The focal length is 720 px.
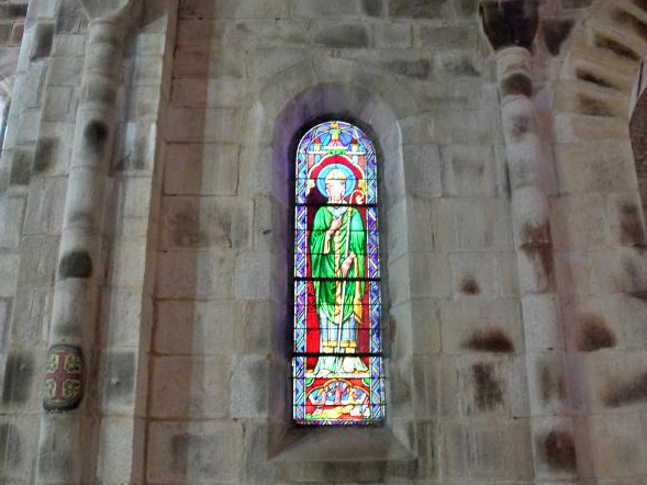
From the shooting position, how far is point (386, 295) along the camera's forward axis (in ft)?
17.6

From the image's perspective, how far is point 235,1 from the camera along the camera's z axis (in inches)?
229

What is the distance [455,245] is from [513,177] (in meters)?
0.64

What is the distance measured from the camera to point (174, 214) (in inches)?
204

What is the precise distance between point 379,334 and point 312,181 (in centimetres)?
132

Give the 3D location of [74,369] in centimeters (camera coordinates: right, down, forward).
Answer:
(-153, 78, 440)

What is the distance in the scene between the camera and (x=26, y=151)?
5252 millimetres

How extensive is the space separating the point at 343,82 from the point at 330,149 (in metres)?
0.54

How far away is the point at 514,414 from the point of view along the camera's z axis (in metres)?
4.75

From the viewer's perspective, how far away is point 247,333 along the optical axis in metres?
4.90

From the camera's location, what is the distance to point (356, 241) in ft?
18.1

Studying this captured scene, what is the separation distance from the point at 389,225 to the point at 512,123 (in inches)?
45.9

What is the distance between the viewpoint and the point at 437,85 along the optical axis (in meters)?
5.59

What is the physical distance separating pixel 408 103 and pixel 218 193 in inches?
63.4

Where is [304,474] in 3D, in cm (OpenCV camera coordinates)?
(-12, 149, 459)

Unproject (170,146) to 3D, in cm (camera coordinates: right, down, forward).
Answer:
(-114, -72, 537)

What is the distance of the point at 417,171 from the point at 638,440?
2360 mm

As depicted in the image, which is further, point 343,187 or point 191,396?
point 343,187

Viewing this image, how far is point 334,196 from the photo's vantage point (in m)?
5.64

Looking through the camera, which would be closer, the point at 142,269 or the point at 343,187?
the point at 142,269
